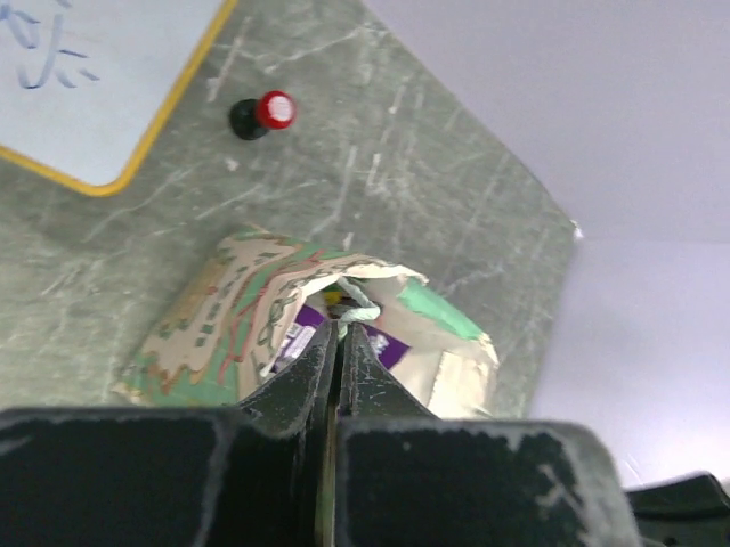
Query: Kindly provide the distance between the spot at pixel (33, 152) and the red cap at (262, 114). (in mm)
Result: About 197 millimeters
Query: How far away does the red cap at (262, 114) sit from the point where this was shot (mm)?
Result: About 418 millimeters
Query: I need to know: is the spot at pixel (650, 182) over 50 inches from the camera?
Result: No
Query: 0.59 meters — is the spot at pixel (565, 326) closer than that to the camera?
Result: No
